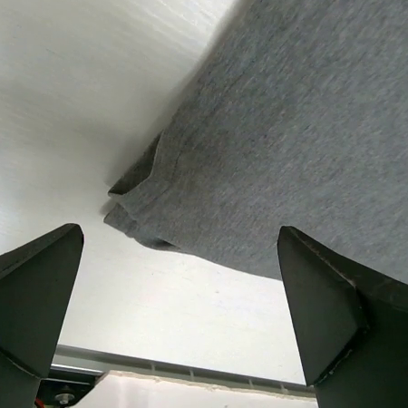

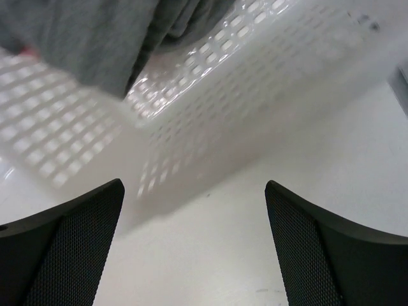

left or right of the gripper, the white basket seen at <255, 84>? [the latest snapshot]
Looks like right.
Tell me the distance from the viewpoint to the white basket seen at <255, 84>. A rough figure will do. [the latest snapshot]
Somewhere near 0.22m.
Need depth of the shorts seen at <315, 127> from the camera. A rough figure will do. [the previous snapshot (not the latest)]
0.20m or so.
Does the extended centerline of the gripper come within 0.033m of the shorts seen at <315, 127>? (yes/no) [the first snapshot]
no
